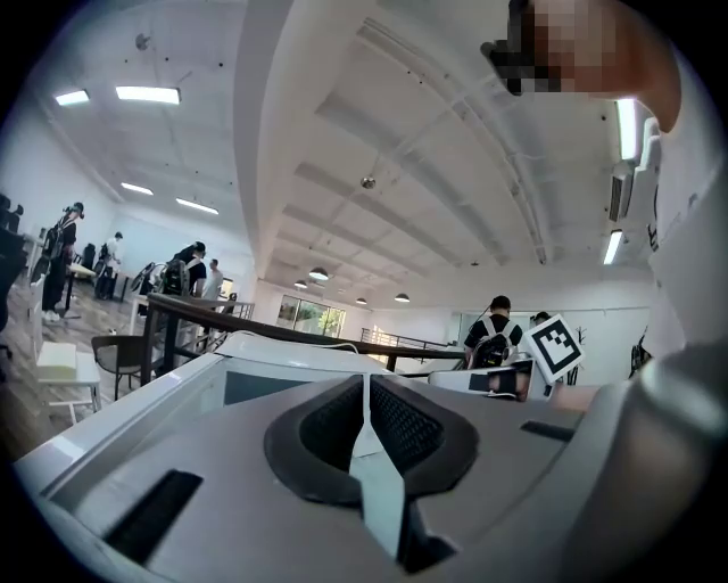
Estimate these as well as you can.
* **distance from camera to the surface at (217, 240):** 415.7 centimeters
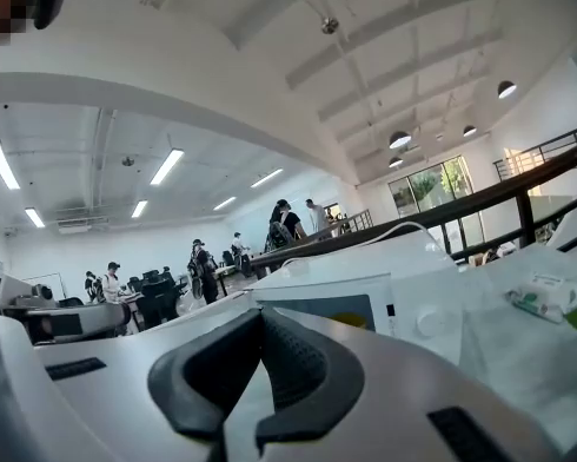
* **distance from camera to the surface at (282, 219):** 237.6 centimeters
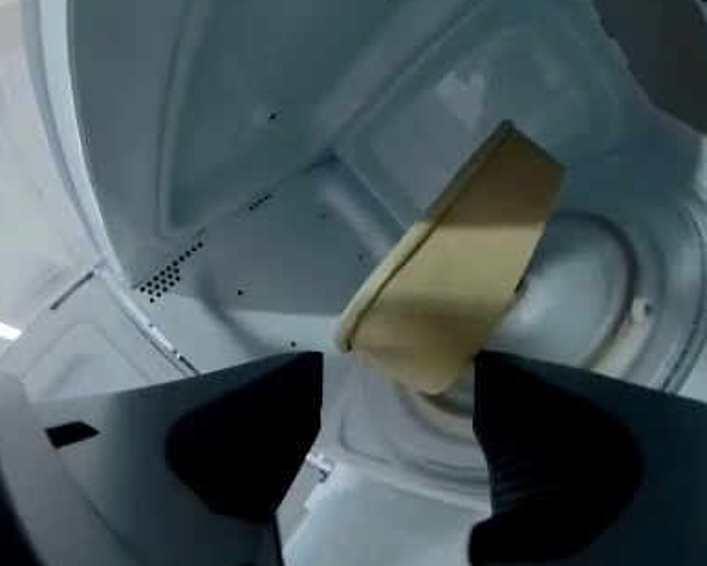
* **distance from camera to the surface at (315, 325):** 28.1 centimeters
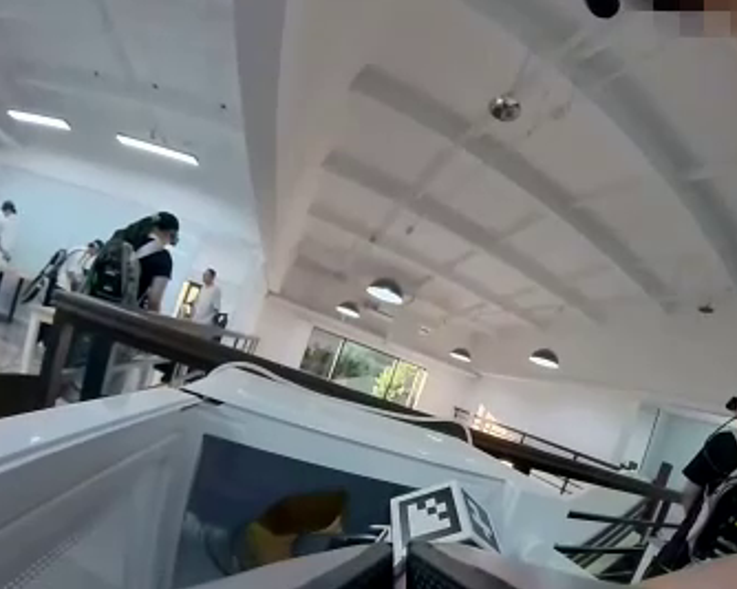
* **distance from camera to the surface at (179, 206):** 514.1 centimeters
